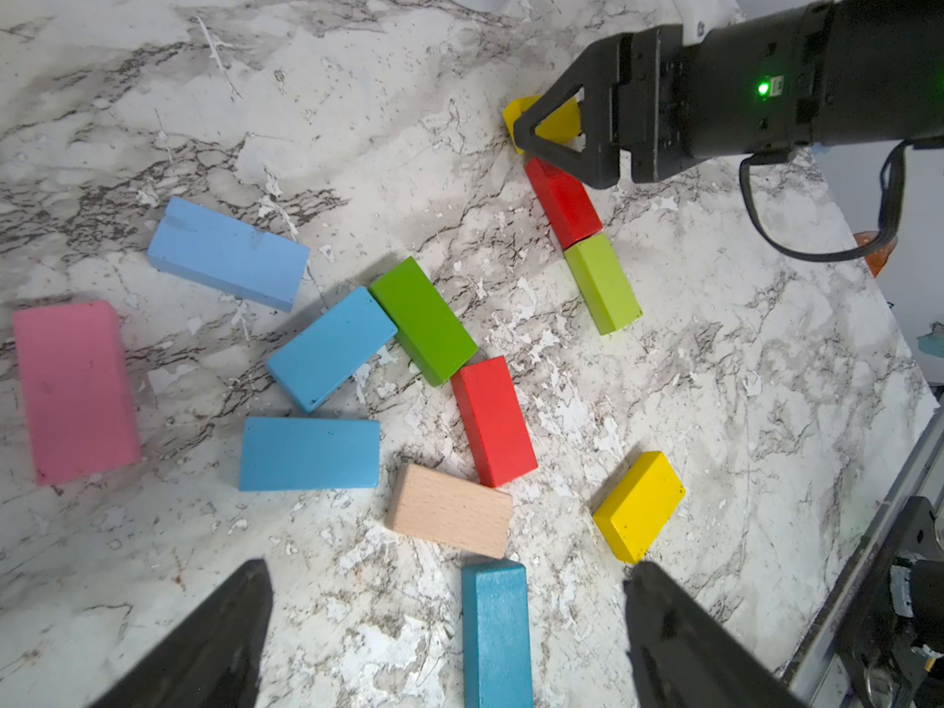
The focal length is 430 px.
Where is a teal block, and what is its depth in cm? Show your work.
Position in the image: (495, 633)
Edge pixels: (462, 634), (529, 631)
Span in the image = sqrt((529 - 462)^2 + (634 - 631)^2) = 67 px
True span: about 3.3 cm
Depth = focal length * true span / span in the image = 430 * 3.3 / 67 = 21.2 cm
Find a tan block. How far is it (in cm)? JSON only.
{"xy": [451, 507], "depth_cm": 20.5}
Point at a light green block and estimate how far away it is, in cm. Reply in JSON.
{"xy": [602, 286], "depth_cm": 27.9}
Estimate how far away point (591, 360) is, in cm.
28.1
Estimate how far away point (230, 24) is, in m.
0.23
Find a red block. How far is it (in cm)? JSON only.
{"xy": [561, 203], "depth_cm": 28.2}
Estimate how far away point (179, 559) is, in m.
0.17
